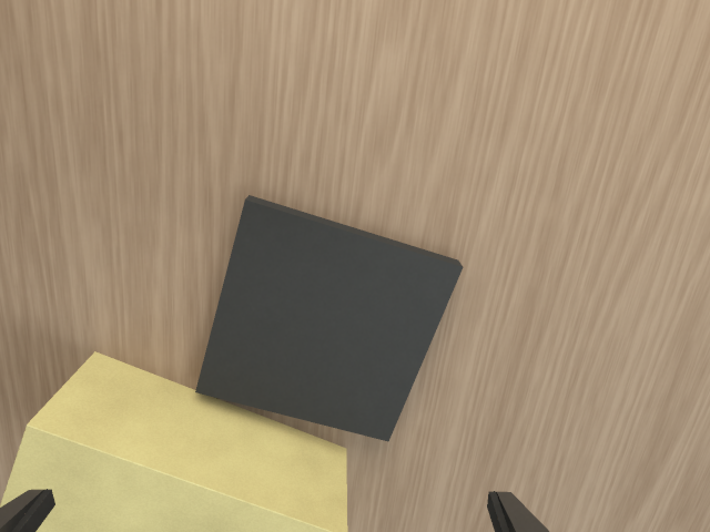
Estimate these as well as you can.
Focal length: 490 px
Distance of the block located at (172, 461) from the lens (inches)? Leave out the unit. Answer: 7.6
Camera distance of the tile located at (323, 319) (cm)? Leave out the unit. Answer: 21.4
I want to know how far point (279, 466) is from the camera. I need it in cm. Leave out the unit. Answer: 21.6
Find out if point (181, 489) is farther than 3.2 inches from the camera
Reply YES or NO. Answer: YES.
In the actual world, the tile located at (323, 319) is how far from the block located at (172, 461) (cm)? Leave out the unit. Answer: 8.1
